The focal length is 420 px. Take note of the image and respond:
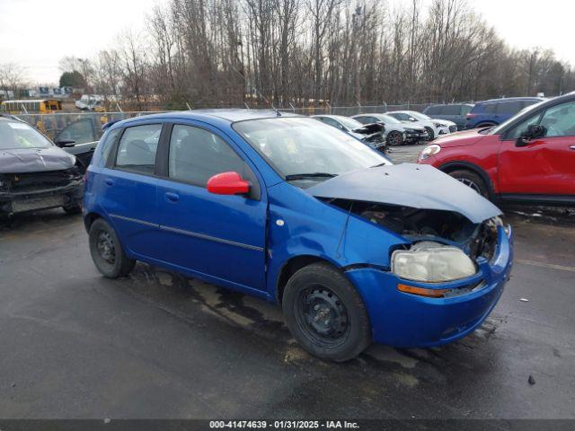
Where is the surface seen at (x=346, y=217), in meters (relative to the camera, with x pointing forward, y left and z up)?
(2.71, -0.38, -0.01)

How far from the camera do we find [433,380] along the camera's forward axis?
2.70 m

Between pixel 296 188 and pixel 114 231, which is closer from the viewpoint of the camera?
pixel 296 188

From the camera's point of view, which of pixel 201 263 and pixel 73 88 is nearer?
pixel 201 263

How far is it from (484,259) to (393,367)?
0.95 m

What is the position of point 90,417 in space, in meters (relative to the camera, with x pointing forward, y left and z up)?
(2.46, 1.17, -1.19)

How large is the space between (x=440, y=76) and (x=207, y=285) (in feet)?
167

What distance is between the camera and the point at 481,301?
2.57 meters

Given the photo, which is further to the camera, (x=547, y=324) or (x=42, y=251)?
(x=42, y=251)

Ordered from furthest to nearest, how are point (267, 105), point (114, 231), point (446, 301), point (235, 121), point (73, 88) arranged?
point (73, 88)
point (267, 105)
point (114, 231)
point (235, 121)
point (446, 301)

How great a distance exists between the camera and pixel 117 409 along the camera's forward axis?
2514 mm

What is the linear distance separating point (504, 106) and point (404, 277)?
16832 mm

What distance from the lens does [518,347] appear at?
3049mm

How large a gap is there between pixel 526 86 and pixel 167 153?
84.4 meters

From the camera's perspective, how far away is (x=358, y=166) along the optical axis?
11.7 feet

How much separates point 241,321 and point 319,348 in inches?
34.9

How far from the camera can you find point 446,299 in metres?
2.45

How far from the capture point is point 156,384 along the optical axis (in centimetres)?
274

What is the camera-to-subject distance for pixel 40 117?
1577 cm

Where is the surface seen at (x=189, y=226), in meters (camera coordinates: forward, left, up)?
(3.50, 0.83, -0.09)

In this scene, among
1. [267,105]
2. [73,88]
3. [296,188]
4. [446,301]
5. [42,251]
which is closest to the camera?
[446,301]

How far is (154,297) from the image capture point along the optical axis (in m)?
4.09

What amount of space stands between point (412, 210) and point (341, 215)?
631 mm
